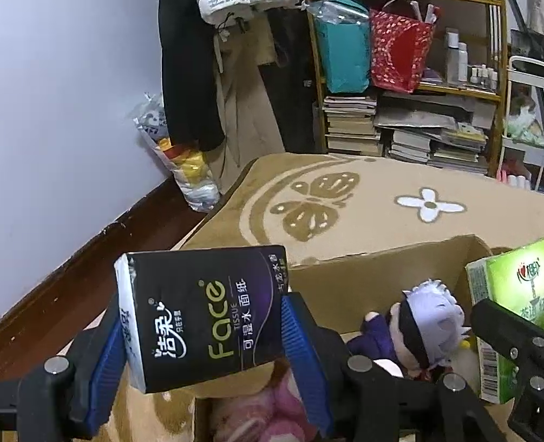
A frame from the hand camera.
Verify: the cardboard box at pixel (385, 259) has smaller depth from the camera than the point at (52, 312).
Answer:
yes
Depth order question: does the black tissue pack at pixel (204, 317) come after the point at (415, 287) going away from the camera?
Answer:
no
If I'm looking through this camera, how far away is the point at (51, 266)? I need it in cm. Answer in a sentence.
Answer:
Along the camera's viewing axis, the point at (51, 266) is 93.3 cm out.
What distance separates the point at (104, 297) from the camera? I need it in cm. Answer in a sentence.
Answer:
Relative to the camera, the point at (104, 297) sits at a depth of 100.2 cm.
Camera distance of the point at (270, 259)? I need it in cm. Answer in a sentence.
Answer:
The z-distance from the camera to the point at (270, 259) is 12.1 cm.
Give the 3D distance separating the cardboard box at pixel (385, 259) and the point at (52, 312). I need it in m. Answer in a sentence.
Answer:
Going straight from the cardboard box at pixel (385, 259) to the point at (52, 312) covers 1.098 m.
